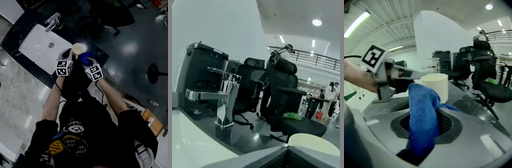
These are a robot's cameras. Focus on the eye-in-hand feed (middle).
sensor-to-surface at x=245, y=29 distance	252 cm
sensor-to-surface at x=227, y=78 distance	29 cm
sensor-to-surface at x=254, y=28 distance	294 cm
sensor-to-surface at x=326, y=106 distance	286 cm
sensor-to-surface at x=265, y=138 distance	27 cm
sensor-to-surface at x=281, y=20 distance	588 cm
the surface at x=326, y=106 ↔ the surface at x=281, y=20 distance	619 cm
